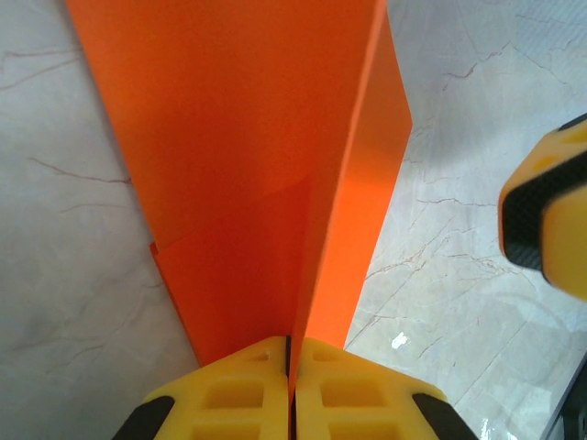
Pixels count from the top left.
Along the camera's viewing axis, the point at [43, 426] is 0.065 m out.
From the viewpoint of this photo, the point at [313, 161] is 0.099 m away.
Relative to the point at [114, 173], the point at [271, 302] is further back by 0.023 m.
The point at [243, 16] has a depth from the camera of 0.084 m.
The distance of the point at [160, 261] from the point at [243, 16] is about 0.059 m.
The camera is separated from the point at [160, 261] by 0.076 m.
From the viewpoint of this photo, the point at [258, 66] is 0.087 m away.
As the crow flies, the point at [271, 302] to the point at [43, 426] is 0.052 m.
